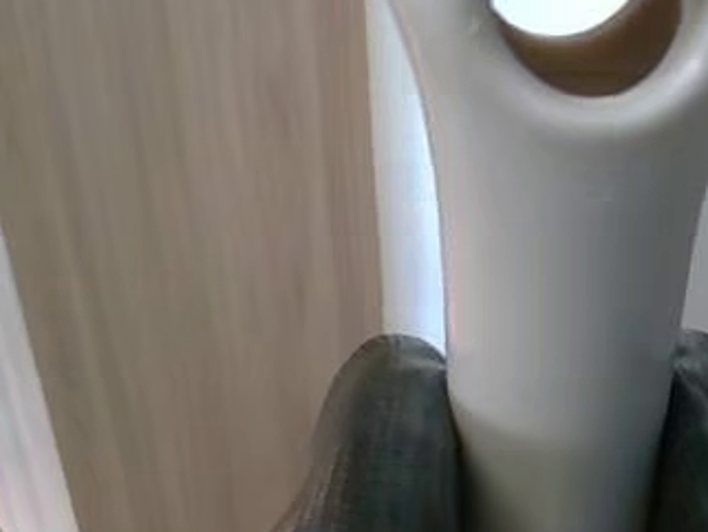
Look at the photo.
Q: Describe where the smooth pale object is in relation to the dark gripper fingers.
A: The smooth pale object is between the two dark gripper fingers.
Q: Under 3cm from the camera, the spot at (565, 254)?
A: no
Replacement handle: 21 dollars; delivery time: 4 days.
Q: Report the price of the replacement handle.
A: The replacement handle costs 21 dollars.
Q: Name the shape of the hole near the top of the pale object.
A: Round
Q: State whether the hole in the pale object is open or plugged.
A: Open
